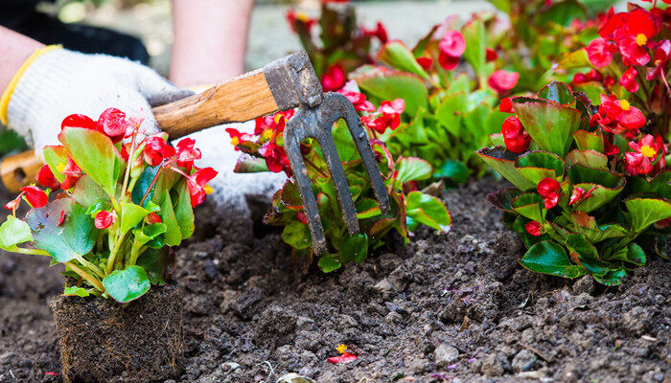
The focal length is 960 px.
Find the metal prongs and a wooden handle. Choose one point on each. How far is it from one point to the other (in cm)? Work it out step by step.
Metal prongs: at (324, 137), depth ~ 67.8 cm
Wooden handle: at (218, 105), depth ~ 71.0 cm
Offset across the image ~ 8.3 cm
Depth offset = 71.0 - 67.8 = 3.2 cm
Distance = sqrt(offset across the image**2 + depth offset**2) = sqrt(8.3**2 + 3.2**2) = 8.9 cm
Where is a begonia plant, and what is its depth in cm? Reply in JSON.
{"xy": [357, 178], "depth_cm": 72.9}
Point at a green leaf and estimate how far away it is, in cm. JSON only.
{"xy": [394, 87], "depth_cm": 85.2}
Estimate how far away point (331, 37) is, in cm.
110.9
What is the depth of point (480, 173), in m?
0.894
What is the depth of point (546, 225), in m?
0.679
